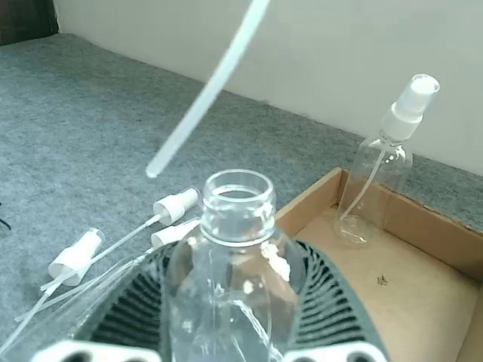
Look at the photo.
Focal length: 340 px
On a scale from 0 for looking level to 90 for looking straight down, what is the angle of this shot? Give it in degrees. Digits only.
38

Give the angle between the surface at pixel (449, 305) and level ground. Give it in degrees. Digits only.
1

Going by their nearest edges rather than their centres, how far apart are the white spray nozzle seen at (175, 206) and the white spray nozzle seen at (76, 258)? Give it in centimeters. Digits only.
4.3

